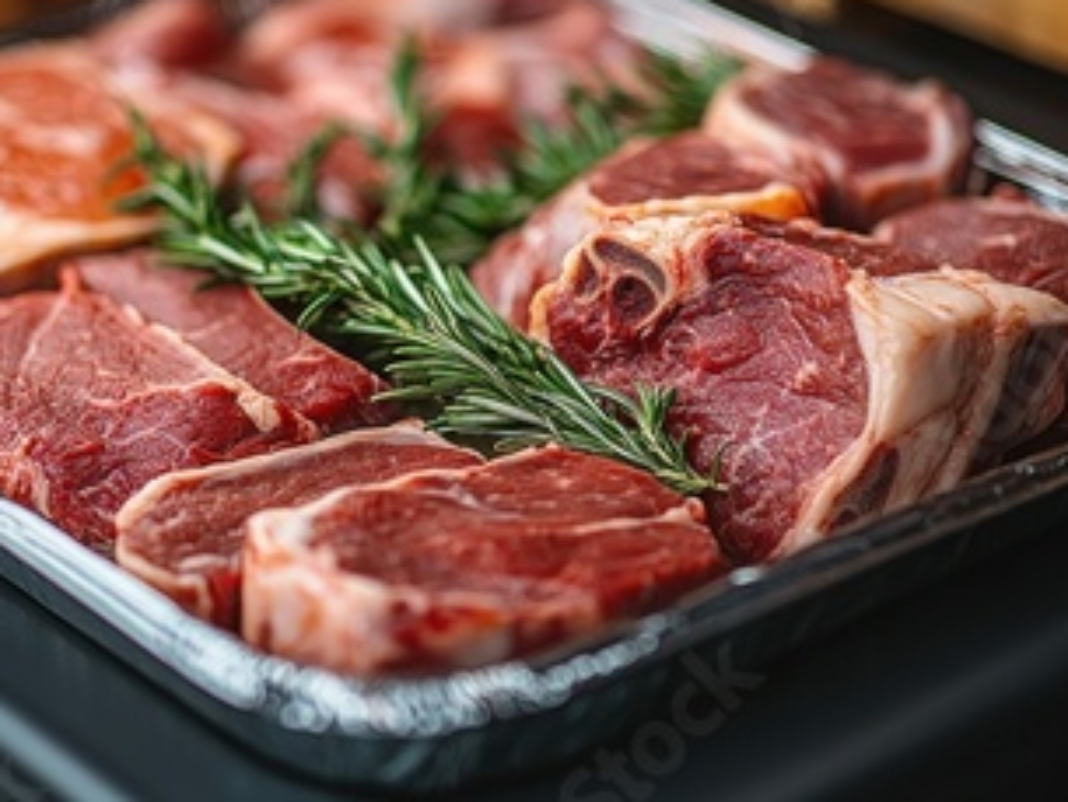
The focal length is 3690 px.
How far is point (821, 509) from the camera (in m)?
0.65
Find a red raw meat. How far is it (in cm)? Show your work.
Location: (807, 362)
Endpoints: (541, 306), (1045, 418)
Span in pixels = sqrt((1045 - 541)^2 + (418 - 306)^2) = 516 px
Physical span: about 9.3 cm
Distance from the camera = focal length * physical span / span in pixels = 3690 * 9.3 / 516 = 66.5 cm
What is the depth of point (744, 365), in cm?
67.1
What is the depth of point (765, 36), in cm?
84.4
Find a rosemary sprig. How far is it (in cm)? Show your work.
Location: (414, 330)
Endpoints: (141, 162), (709, 485)
Span in pixels = sqrt((709 - 141)^2 + (485 - 162)^2) = 653 px
Physical span: about 12.3 cm
Distance from the camera = focal length * physical span / span in pixels = 3690 * 12.3 / 653 = 69.5 cm
